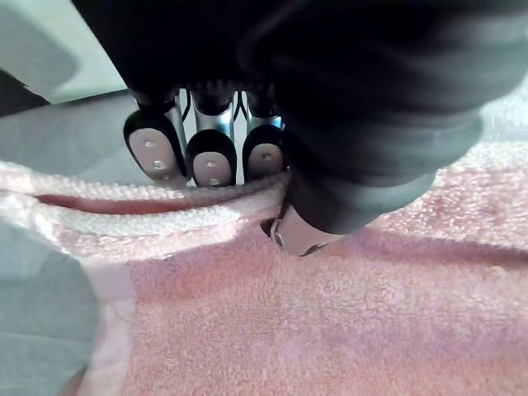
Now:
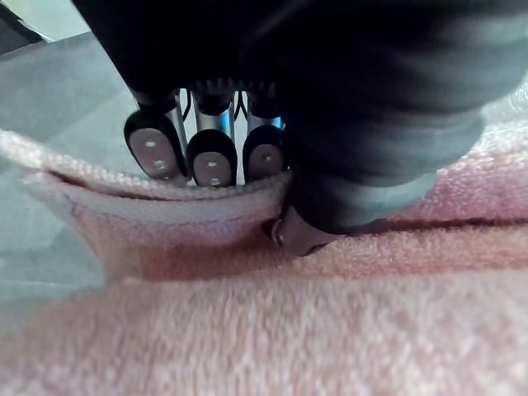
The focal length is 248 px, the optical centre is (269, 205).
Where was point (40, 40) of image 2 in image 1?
[42, 101]
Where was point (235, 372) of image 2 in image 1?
out of view
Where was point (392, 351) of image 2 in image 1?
out of view
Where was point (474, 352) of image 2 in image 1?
out of view
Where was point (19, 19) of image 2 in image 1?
[22, 84]
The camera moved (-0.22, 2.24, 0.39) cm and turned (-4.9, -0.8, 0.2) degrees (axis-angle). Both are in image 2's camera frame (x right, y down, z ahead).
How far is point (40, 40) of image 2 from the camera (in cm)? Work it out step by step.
Match in image 1: (42, 101)
Lens distortion: small
With the camera's turn undone = (42, 101) rotated by (4.9, 0.8, -0.2) degrees = (39, 77)
Shift in y = 77 − 40 = 37 px
Pixels from centre = 77 − 205 = -128 px
Depth = (focal length × move down − pixels from centre × move ahead) ÷ shift = (248 × 2.24 − (-128) × 0.39) ÷ 37 = (555.52 − (-49.92)) ÷ 37 = 605.44 ÷ 37 = 16.4 cm
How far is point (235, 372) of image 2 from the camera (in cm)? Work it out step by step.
Match in image 1: out of view, so can't triangulate
Depth by eye ≈ 11.4 cm
